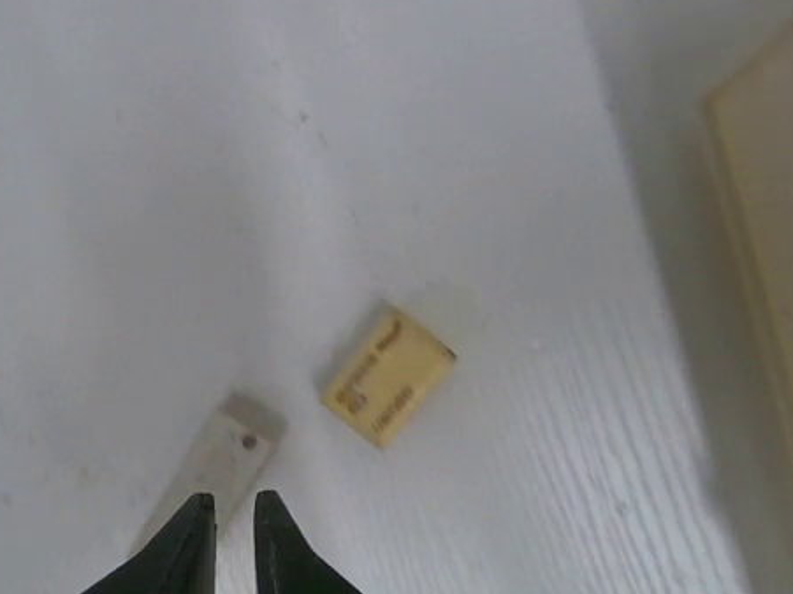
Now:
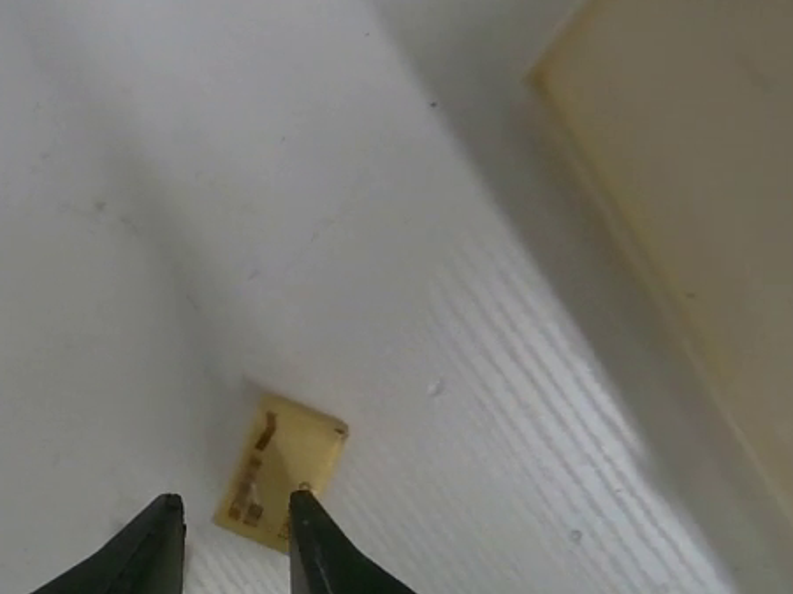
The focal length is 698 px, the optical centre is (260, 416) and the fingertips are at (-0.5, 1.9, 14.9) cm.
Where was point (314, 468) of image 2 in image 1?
[421, 374]
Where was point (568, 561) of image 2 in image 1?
[609, 530]
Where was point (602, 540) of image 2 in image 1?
[644, 518]
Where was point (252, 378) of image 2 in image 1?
[386, 294]
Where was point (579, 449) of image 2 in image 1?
[647, 431]
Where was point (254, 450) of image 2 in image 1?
[373, 349]
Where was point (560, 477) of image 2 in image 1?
[623, 451]
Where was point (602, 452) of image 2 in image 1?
[666, 439]
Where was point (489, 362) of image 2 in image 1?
[592, 339]
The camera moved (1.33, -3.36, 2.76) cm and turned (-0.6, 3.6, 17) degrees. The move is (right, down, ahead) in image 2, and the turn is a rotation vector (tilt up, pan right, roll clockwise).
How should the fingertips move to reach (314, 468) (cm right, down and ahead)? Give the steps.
Match in image 1: (421, 374)
Lens distortion: small
Without the rotation = (421, 374) rotated by (0.6, -3.6, -17) degrees = (356, 329)
Shift in y = 329 - 468 = -139 px
Pixels from centre = 329 - 416 = -87 px
Depth = (focal length × move down - pixels from centre × move ahead) / shift = (698 × (-3.36) - (-87) × 2.76) / (-139) = (-2345.28 - (-240.12)) / (-139) = -2105.16 / (-139) = 15.1 cm
Right of the camera = (x - centre x) × depth / focal length = (314 - 260) × 15.1 / 698 = 1.2 cm
Down from the camera = (y - centre y) × depth / focal length = (468 - 416) × 15.1 / 698 = 1.1 cm
From the fingertips = (right, down, depth) - fingertips = (1.2, 1.1, 15.1) - (-0.5, 1.9, 14.9) = (1.7, -0.8, 0.2) cm
If I closed now, would that point be between the fingertips? maybe
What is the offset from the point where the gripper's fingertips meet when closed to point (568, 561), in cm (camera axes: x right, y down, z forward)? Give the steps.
Match in image 1: (609, 530)
Lens distortion: small
Without the rotation = (609, 530) rotated by (0.6, -3.6, -17) degrees = (572, 422)
Shift in y = 422 - 561 = -139 px
Pixels from centre = 422 - 416 = 6 px
Depth = (focal length × move down - pixels from centre × move ahead) / shift = (698 × (-3.36) - 6 × 2.76) / (-139) = (-2345.28 - 16.56) / (-139) = -2361.84 / (-139) = 17.0 cm
Right of the camera = (x - centre x) × depth / focal length = (568 - 260) × 17.0 / 698 = 7.5 cm
Down from the camera = (y - centre y) × depth / focal length = (561 - 416) × 17.0 / 698 = 3.5 cm
From the fingertips = (right, down, depth) - fingertips = (7.5, 3.5, 17.0) - (-0.5, 1.9, 14.9) = (8.0, 1.6, 2.1) cm
If I closed now, would that point be between the fingertips? no
